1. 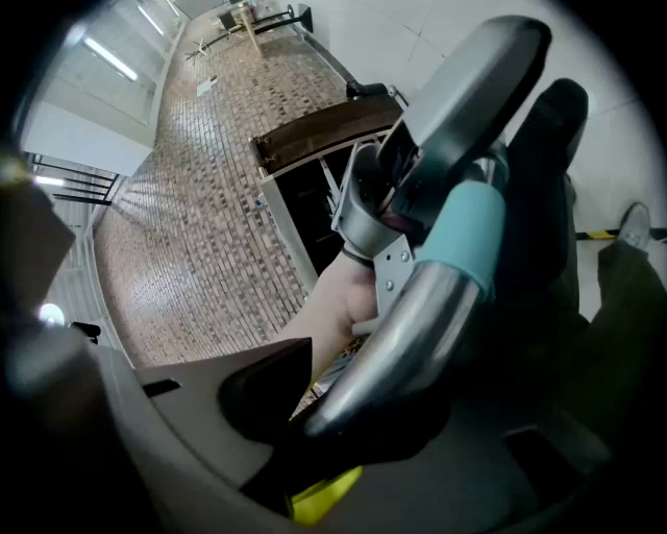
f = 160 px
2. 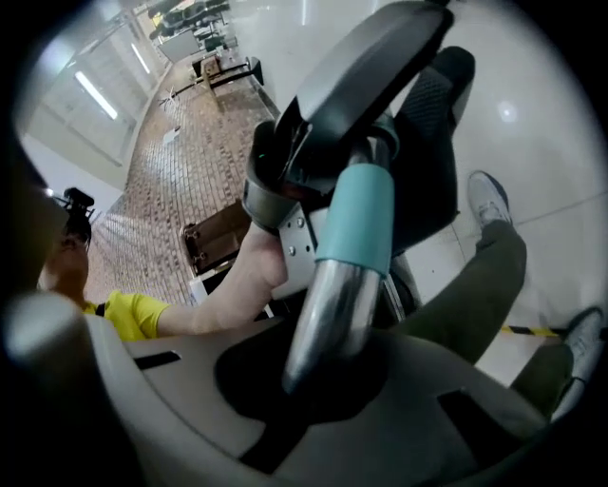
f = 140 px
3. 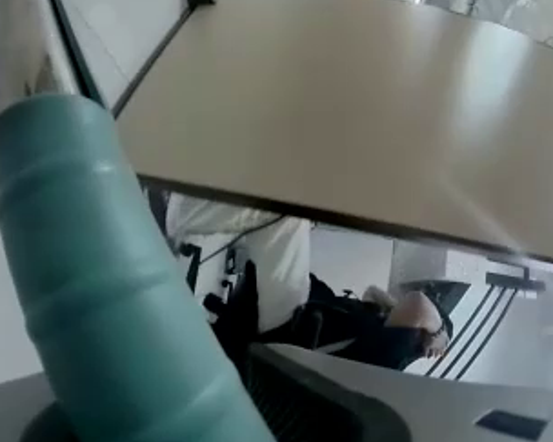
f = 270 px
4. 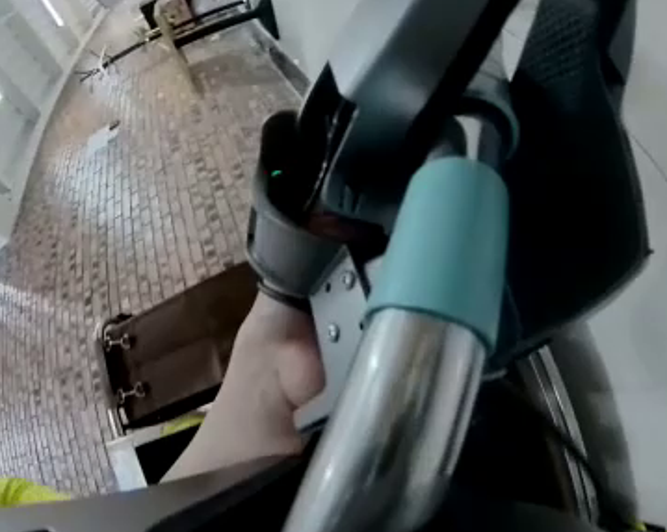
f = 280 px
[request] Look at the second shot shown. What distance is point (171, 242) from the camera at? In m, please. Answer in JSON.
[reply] {"estimate_m": 0.975}
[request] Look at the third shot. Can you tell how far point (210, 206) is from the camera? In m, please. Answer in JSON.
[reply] {"estimate_m": 0.846}
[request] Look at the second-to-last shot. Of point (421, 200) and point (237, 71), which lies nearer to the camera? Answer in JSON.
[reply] {"estimate": "point (421, 200)"}
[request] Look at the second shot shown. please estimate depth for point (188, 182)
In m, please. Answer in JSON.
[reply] {"estimate_m": 1.024}
